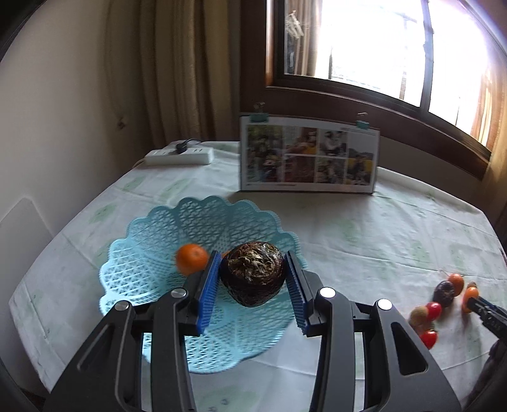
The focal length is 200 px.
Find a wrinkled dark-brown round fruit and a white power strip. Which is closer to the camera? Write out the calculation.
Wrinkled dark-brown round fruit: at (250, 269), depth ≈ 10.5 cm
White power strip: at (194, 155), depth ≈ 45.6 cm
Compare the depths: 10.5 < 45.6
Closer to the camera: wrinkled dark-brown round fruit
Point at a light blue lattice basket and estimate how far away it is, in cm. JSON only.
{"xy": [139, 271], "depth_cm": 20.2}
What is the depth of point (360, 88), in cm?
62.3
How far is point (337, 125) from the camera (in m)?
0.33
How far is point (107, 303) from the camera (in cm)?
13.4
